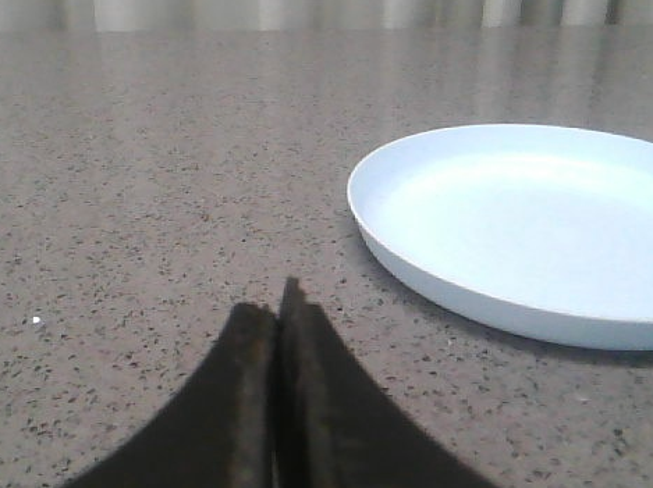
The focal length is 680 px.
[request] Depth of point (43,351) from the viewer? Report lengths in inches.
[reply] Approximately 9.3in.
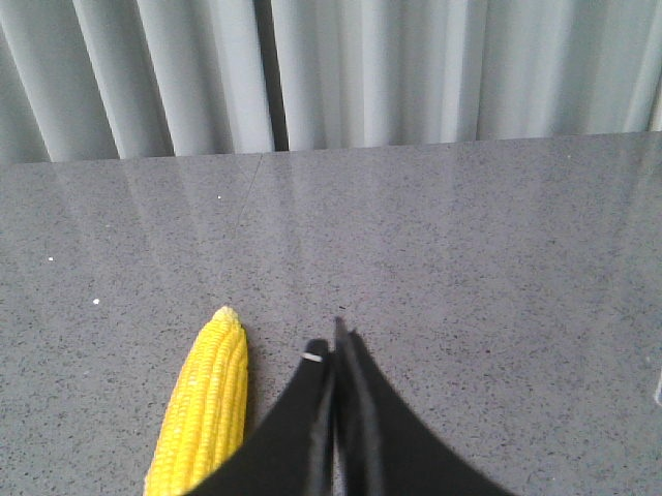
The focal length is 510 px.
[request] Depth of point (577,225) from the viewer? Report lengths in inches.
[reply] Approximately 21.1in.
